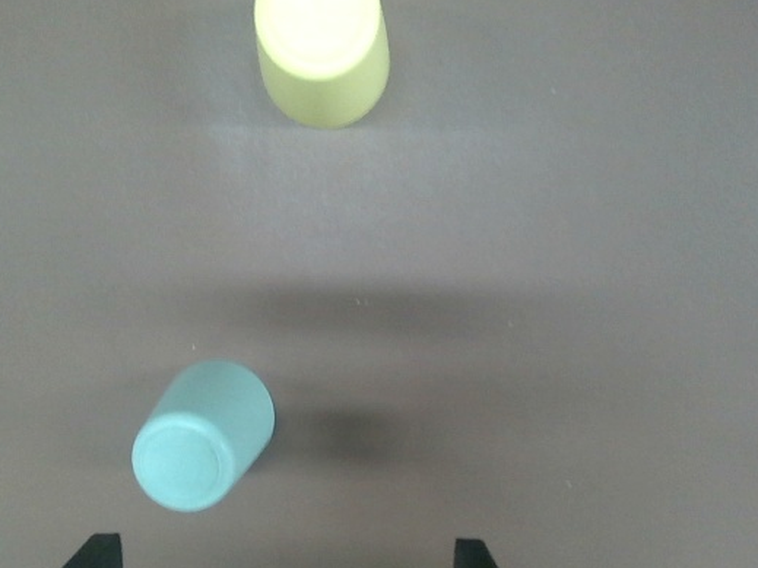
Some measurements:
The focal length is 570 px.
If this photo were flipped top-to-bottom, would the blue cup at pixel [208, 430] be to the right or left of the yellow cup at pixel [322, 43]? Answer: left
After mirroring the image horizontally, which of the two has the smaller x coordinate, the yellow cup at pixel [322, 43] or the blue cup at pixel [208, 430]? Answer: the yellow cup
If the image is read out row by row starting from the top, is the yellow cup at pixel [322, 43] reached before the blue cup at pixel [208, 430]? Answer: yes
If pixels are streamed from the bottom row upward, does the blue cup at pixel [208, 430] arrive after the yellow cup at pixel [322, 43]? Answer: no
